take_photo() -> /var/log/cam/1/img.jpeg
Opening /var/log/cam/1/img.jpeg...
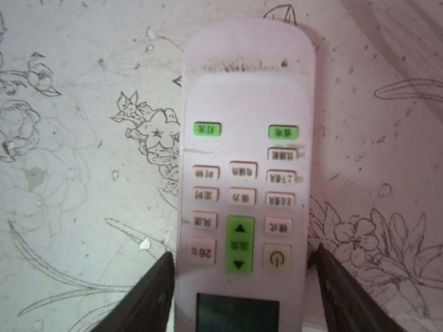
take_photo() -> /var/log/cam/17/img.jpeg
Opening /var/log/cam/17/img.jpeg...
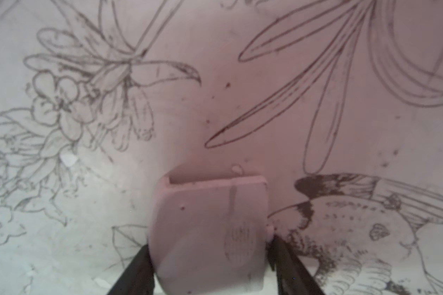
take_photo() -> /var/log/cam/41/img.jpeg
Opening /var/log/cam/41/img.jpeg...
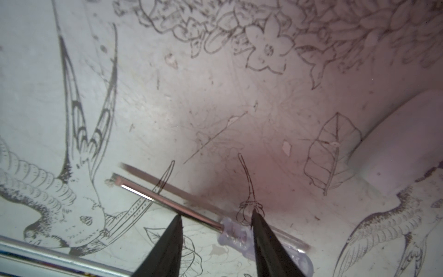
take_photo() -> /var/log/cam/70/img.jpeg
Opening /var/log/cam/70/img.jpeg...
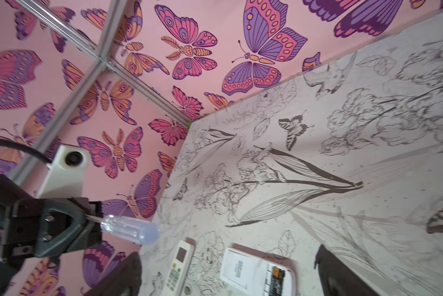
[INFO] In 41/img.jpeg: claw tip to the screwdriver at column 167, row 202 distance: 3.2 cm
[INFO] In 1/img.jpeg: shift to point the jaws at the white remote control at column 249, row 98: Right 0.3 cm and up 6.7 cm
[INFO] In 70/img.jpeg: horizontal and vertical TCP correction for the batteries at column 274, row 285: Right 7.0 cm and down 19.5 cm
